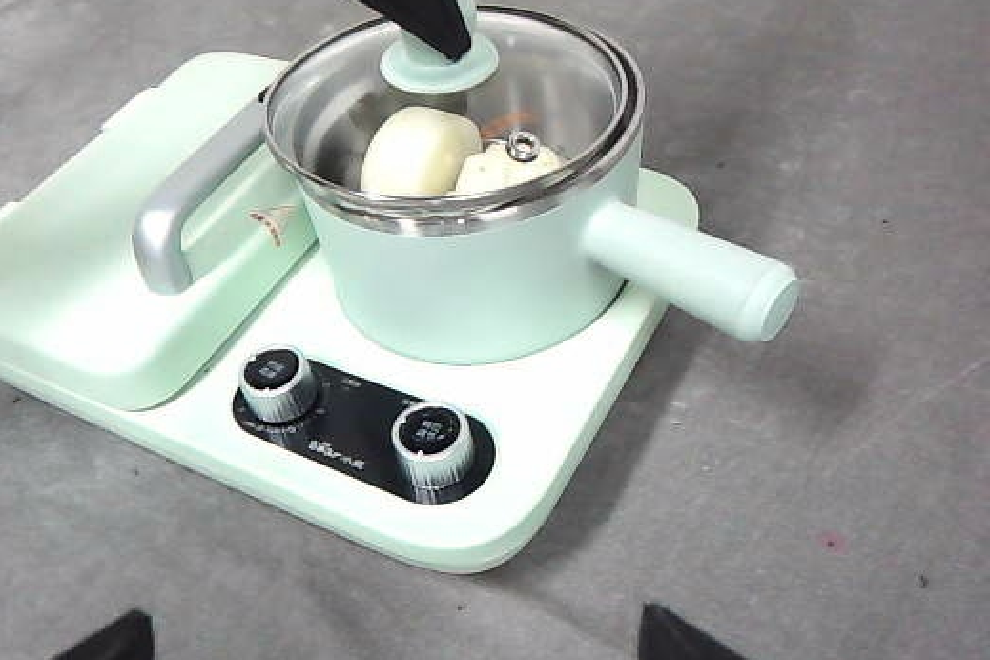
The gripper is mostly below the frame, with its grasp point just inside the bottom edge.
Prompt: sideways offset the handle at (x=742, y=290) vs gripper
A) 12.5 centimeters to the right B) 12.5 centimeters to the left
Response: A

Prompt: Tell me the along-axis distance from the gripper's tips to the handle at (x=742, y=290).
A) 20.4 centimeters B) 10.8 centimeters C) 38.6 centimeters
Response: A

